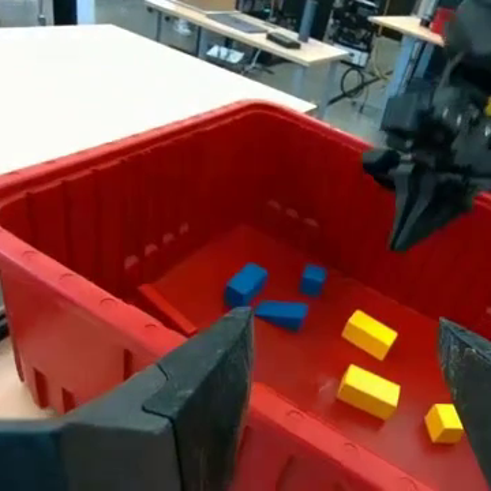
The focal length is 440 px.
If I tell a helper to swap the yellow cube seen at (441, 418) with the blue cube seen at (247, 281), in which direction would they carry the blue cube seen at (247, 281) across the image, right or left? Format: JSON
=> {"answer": "right"}
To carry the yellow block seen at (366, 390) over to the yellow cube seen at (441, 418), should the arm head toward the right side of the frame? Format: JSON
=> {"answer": "yes"}
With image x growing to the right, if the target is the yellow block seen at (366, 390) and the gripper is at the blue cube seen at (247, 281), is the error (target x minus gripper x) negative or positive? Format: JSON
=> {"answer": "positive"}
